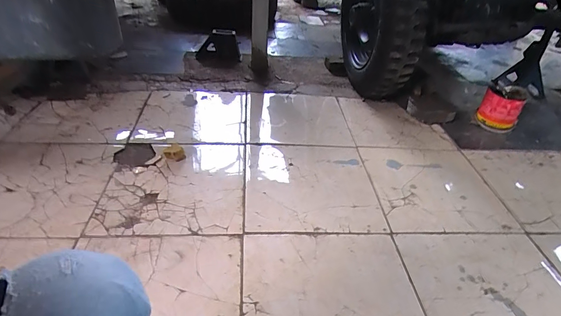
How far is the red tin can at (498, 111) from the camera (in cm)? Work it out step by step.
Edge pixels: (511, 85), (491, 131)
Real size ≈ 21.4 cm
Size in pixels = √((511 - 491)² + (131 - 85)²) = 50 px
Focal length ≈ 350 px
Depth = focal length × real size / size in pixels = 350 × 21.4 / 50 = 149.8 cm
